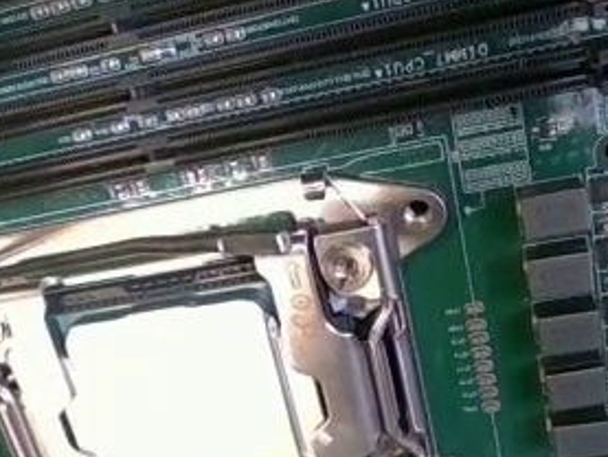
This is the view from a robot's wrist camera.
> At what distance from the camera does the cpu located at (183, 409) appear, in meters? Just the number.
0.16
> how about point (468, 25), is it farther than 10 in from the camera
no
